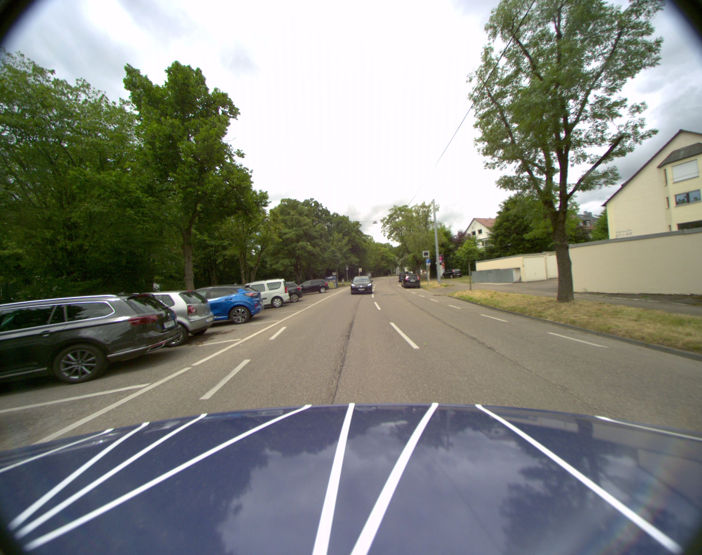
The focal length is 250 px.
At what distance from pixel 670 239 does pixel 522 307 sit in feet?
20.5

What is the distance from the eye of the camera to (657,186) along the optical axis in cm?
2435

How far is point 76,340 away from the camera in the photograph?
4.12 metres

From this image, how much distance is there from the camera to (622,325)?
607cm

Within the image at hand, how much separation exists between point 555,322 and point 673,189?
30.3m

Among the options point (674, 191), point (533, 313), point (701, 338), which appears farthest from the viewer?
point (674, 191)

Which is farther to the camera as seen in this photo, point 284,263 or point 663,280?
point 284,263

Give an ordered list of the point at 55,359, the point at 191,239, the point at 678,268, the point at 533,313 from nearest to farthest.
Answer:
the point at 55,359
the point at 533,313
the point at 678,268
the point at 191,239

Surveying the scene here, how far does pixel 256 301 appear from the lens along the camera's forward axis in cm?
947

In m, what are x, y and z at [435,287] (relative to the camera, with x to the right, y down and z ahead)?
(8.26, 0.78, 24.58)

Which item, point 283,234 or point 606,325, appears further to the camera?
point 283,234

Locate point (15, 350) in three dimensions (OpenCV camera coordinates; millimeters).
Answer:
(-5306, 1102, 3883)

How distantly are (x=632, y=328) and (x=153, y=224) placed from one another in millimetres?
17352

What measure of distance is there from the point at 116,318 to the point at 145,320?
0.40 m

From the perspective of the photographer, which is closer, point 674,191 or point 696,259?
point 696,259

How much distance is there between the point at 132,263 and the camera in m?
15.5

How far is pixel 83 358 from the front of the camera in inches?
162

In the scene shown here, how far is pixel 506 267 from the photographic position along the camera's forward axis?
22.7 meters

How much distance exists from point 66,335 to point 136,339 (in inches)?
36.0

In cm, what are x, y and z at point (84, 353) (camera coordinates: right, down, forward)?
(-455, 124, 419)

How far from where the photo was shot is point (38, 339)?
398cm

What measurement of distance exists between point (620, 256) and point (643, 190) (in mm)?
24413

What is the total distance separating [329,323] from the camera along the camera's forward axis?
8819mm
